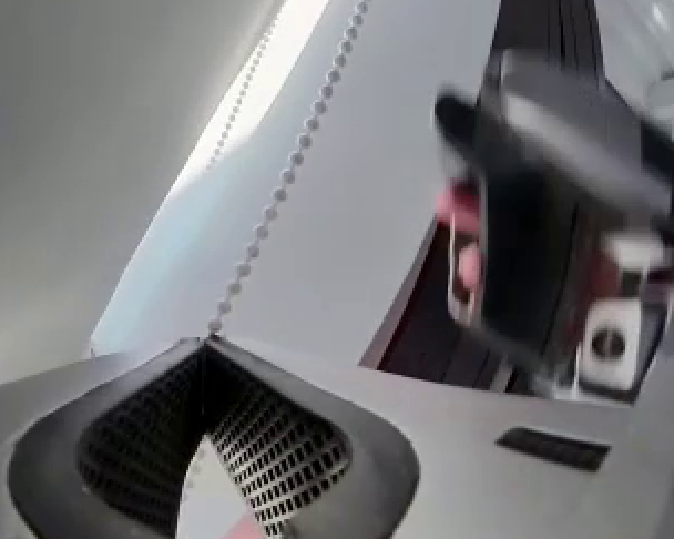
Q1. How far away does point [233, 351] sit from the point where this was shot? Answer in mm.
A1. 99 millimetres

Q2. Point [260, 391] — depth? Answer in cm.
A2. 8.6 centimetres

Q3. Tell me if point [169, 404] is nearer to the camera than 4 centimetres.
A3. Nope

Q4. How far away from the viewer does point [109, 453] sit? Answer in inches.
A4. 2.5 inches

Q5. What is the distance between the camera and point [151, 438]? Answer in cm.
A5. 8.1 centimetres

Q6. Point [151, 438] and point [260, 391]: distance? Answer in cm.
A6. 3.2 centimetres

